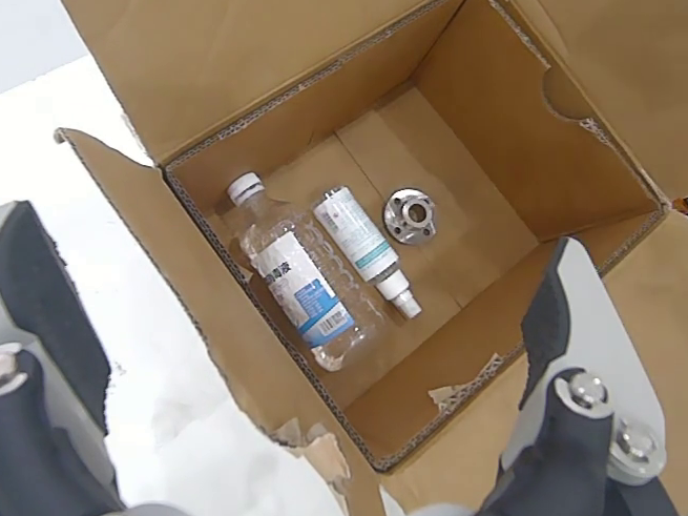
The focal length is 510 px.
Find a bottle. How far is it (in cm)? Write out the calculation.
Pixel: (337, 212)
Edge pixels: (325, 192), (416, 315)
Size in the image = √((416 − 325)² + (315 − 192)²) = 153 px
Physical size ≈ 14.1 cm
Depth = focal length × physical size / size in the image = 510 × 14.1 / 153 = 47.0 cm
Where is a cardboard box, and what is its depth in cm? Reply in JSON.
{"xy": [314, 31], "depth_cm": 33.1}
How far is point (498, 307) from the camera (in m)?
0.425
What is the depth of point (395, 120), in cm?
53.0
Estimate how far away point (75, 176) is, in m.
0.459
